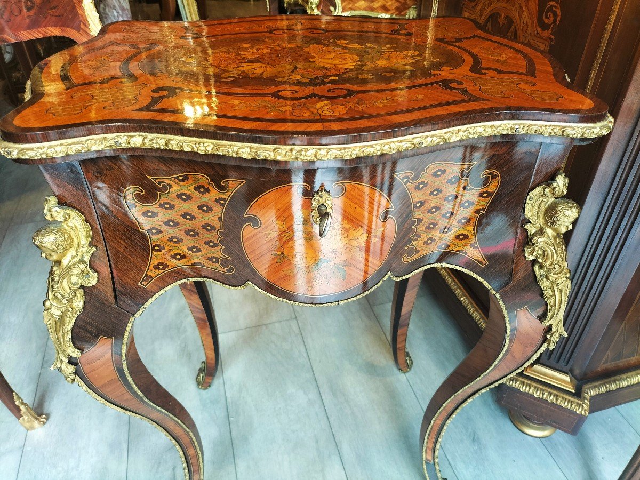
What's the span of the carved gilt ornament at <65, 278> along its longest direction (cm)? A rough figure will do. 18 cm
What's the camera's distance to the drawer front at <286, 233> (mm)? 597 mm
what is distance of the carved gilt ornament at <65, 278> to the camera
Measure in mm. 587 mm
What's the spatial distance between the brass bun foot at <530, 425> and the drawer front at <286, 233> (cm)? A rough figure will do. 58 cm
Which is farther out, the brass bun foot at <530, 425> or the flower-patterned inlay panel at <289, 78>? the brass bun foot
